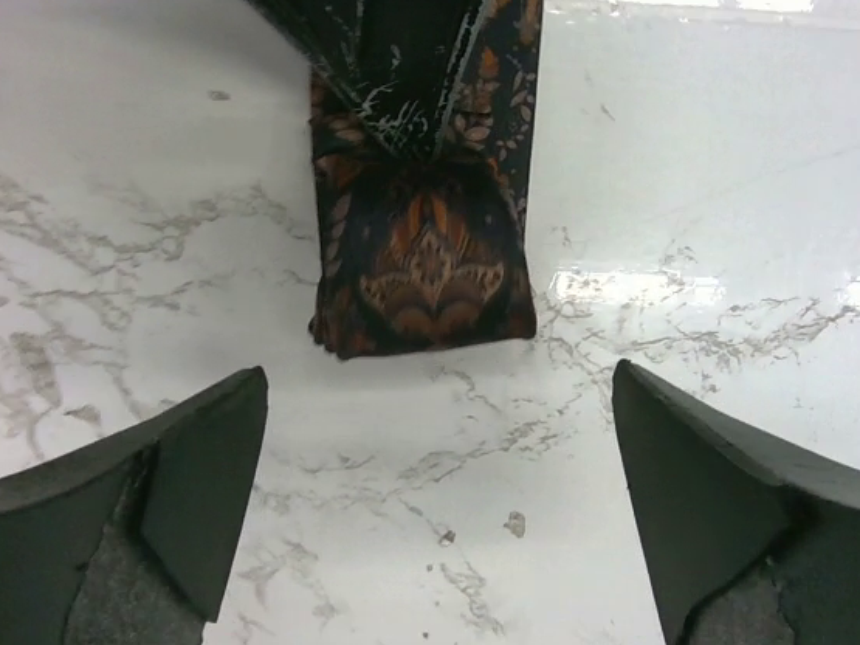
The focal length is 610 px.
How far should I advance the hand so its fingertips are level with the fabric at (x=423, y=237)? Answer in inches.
Roughly 0.8 inches.
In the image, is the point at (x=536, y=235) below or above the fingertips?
Above.
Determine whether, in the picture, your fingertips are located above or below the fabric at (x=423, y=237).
Below.
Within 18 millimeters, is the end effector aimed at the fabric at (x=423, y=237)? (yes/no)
No.
